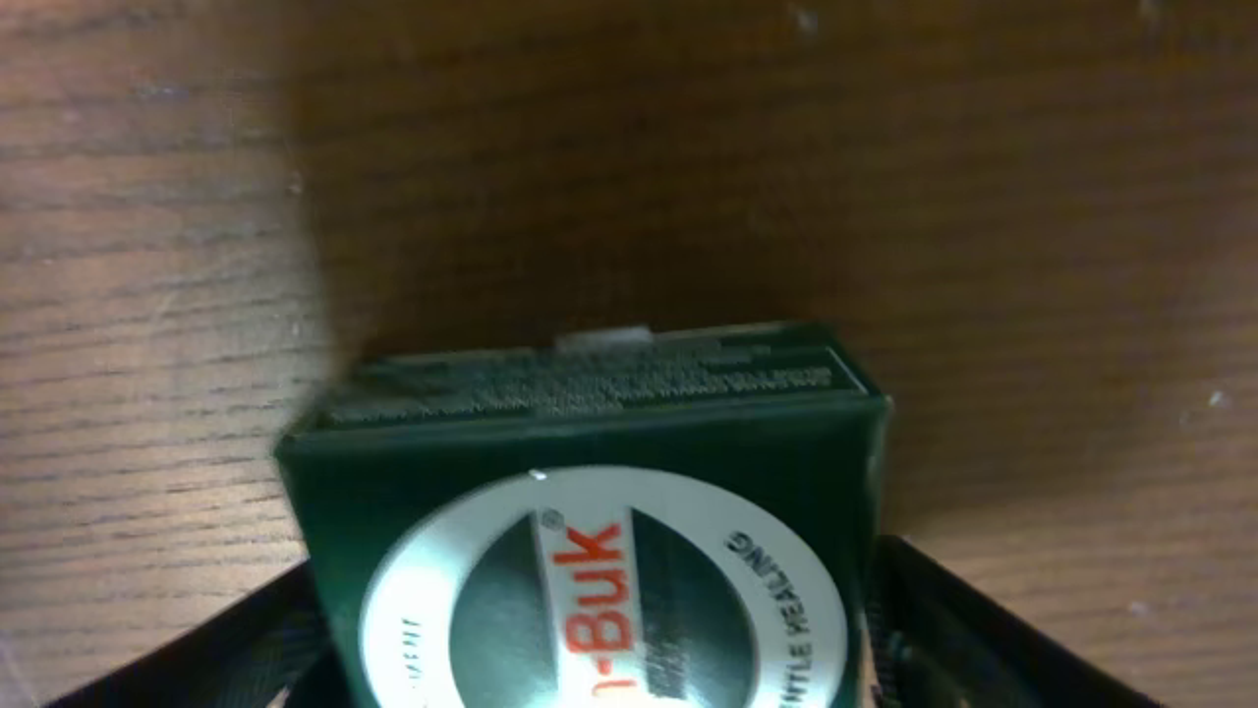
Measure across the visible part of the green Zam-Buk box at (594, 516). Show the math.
Actual size ≈ 5.9 cm
Edge pixels: (297, 516), (875, 516)
Size in the image = 875 - 297 = 578 px
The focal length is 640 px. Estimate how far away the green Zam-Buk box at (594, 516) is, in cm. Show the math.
Depth = focal length × actual size / size in the image = 640 × 5.9 / 578 = 6.5 cm
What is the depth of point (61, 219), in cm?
7.6
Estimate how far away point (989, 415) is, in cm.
9.1
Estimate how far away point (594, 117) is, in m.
0.074
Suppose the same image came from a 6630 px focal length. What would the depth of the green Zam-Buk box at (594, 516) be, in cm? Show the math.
Depth = focal length × actual size / size in the image = 6630 × 5.9 / 578 = 67.7 cm
